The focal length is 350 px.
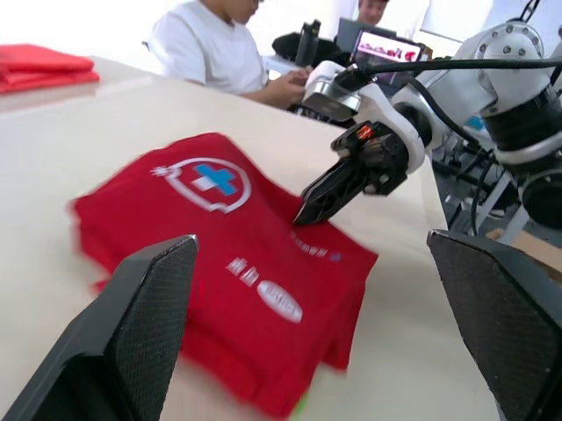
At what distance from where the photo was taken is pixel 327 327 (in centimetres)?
21.9

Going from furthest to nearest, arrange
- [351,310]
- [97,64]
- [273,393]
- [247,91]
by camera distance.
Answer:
[247,91] > [97,64] > [351,310] > [273,393]

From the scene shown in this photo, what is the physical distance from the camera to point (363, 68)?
0.847ft

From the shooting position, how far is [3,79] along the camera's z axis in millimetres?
506

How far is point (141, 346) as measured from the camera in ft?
0.21

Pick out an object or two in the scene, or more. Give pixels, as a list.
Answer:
- pouch (220,254)

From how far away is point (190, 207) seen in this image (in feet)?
0.80

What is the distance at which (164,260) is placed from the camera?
7.9cm

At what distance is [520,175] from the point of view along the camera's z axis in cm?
32.5

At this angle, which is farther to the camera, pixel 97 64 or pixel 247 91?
pixel 247 91

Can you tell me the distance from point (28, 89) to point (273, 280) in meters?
0.55

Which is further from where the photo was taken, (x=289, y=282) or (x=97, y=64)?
(x=97, y=64)

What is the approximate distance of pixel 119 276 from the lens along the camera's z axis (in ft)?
0.23

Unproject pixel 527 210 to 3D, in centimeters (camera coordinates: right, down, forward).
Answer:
(23.3, -0.1, 32.6)

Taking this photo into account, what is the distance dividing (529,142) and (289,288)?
257 mm

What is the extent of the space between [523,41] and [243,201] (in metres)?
0.26

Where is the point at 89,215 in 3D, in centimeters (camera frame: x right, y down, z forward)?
(-13.0, 0.2, 23.0)

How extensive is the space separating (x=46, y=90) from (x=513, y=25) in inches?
24.78
